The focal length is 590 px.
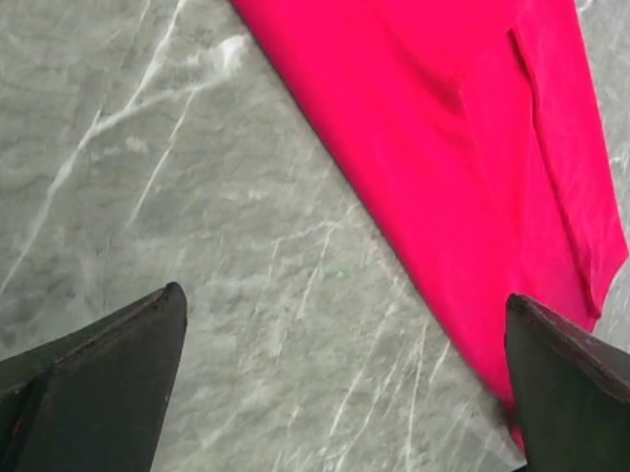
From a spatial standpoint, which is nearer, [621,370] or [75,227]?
[621,370]

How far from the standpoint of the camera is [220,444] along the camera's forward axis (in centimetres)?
27.9

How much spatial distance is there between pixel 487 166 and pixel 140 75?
0.257m

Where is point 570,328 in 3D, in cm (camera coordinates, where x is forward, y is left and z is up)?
(11.2, -5.1, -1.8)

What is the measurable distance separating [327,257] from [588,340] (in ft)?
0.677

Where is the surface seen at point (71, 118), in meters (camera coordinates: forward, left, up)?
(0.205, 0.082, 0.040)

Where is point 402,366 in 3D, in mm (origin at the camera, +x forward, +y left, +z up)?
(373, -56, -83)

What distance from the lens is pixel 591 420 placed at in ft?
0.291

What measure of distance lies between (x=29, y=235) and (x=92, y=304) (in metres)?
0.035

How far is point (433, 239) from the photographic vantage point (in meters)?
0.370

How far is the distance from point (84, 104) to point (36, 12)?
0.031 meters

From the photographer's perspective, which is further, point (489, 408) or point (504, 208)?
point (489, 408)

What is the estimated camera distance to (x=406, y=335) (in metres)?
0.372

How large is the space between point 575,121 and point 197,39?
373 millimetres

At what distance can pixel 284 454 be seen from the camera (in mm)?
311

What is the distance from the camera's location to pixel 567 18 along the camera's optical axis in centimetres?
44.5

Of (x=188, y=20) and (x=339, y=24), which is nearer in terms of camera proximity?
(x=188, y=20)

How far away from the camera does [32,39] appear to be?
0.193 metres

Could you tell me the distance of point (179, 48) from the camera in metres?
0.228

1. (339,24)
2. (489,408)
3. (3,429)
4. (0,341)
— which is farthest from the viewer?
(489,408)

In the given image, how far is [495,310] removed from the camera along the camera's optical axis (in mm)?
441

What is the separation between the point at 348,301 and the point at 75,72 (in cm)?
18.0

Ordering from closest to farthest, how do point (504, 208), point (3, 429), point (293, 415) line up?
point (3, 429) < point (293, 415) < point (504, 208)
